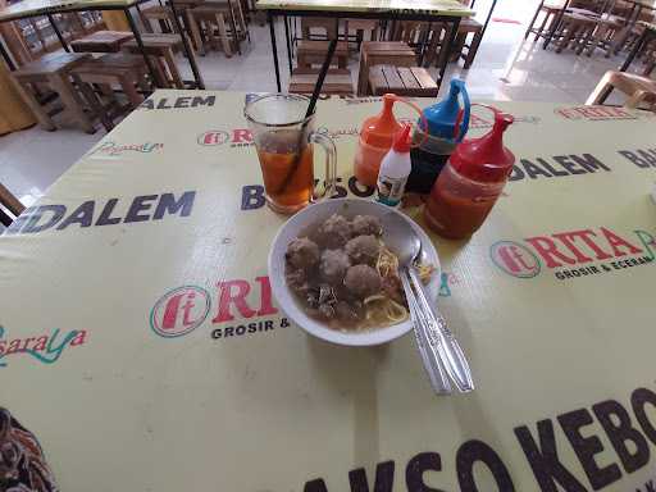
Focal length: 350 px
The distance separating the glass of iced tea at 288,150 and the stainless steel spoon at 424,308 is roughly 25cm.
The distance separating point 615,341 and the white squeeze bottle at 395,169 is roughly 29cm.
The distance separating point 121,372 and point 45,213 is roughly 28cm.
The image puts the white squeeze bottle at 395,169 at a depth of 41cm.
